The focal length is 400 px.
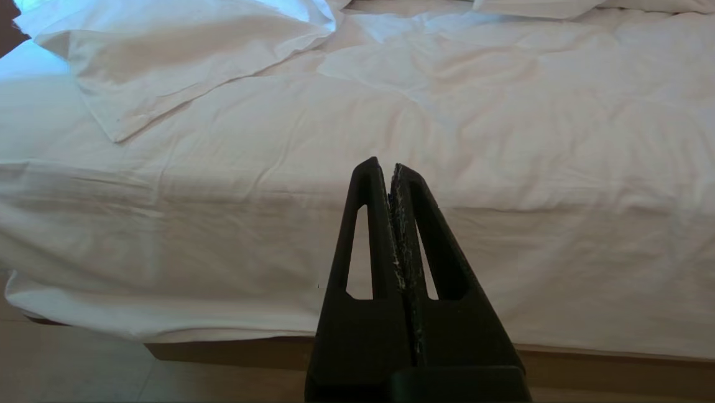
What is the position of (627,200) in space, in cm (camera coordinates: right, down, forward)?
(26.3, 0.0, 38.9)

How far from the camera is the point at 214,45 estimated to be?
55.2cm

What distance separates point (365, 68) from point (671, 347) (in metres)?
0.511

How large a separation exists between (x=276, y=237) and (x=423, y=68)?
285 mm

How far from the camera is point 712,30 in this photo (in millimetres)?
607

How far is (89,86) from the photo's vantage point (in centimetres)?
48.3

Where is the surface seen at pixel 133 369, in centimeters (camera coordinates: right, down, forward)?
(-46.1, 34.5, 82.8)

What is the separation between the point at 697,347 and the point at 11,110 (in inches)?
34.65

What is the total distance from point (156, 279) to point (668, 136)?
615mm

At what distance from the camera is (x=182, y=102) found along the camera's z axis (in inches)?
18.71

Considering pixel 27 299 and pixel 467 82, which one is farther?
pixel 27 299

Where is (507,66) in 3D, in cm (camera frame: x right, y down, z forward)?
(19.8, -17.9, 52.8)

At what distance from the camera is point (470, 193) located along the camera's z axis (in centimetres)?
40.2

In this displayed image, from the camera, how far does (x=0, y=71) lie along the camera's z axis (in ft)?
1.873

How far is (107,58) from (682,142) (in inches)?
26.06

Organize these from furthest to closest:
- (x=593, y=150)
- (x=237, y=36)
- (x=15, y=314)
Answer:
1. (x=15, y=314)
2. (x=237, y=36)
3. (x=593, y=150)

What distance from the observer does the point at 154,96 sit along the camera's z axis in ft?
1.559

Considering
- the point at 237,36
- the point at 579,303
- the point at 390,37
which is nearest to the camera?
the point at 579,303

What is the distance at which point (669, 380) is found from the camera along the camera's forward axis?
0.583m

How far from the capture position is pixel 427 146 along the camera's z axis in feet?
1.380

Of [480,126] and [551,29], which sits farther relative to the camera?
[551,29]

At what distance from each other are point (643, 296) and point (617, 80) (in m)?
0.264

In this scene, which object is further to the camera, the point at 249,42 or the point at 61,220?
the point at 249,42
